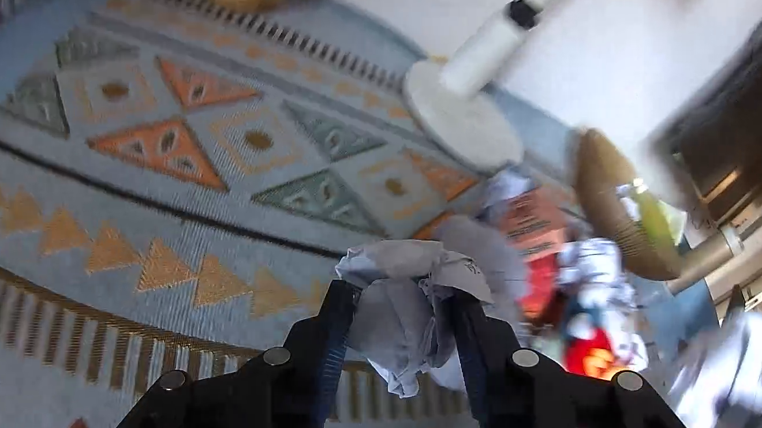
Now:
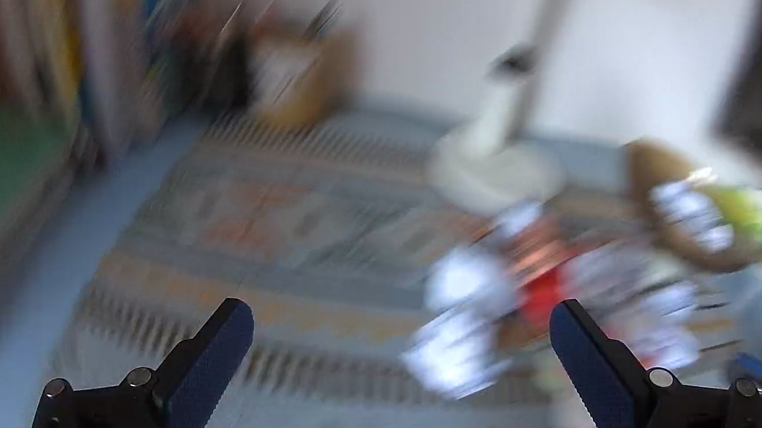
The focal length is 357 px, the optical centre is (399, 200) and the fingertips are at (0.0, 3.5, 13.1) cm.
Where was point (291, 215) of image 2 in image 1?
[232, 121]
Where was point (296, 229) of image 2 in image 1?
[240, 143]
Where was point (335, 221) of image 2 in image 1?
[291, 142]
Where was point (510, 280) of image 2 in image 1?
[516, 258]
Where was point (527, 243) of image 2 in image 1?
[526, 214]
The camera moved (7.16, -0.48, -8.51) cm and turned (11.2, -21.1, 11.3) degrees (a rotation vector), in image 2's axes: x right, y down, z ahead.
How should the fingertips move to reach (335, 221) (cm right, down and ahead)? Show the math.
In image 1: (291, 142)
Lens distortion: small
Without the rotation = (291, 142) rotated by (-11.2, 21.1, -11.3) degrees = (424, 222)
Disparity in x = 424 − 335 = 89 px
Pixels from centre = 424 − 399 = 25 px
Depth = (focal length × move right − pixels from centre × move ahead) / disparity = (357 × 7.16 − 25 × (-8.51)) / 89 = (2556.12 − (-212.75)) / 89 = 2768.87 / 89 = 31.1 cm
Right of the camera = (x − centre x) × depth / focal length = (335 − 399) × 31.1 / 357 = -5.6 cm
Down from the camera = (y − centre y) × depth / focal length = (221 − 200) × 31.1 / 357 = 1.8 cm
Offset = (right, down, depth) − fingertips = (-5.6, 1.8, 31.1) − (0.0, 3.5, 13.1) = (-5.6, -1.7, 18.0) cm
Between the fingers? no
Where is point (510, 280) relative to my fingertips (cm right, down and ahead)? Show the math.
In image 1: (516, 258)
Lens distortion: small
Without the rotation = (516, 258) rotated by (-11.2, 21.1, -11.3) degrees = (724, 309)
Disparity in x = 724 − 510 = 214 px
Pixels from centre = 724 − 399 = 325 px
Depth = (focal length × move right − pixels from centre × move ahead) / disparity = (357 × 7.16 − 325 × (-8.51)) / 214 = (2556.12 − (-2765.75)) / 214 = 5321.87 / 214 = 24.9 cm
Right of the camera ≈ 8.2 cm
Down from the camera ≈ 5.9 cm
Offset = (right, down, depth) − fingertips = (8.2, 5.9, 24.9) − (0.0, 3.5, 13.1) = (8.2, 2.4, 11.8) cm
Between the fingers? no
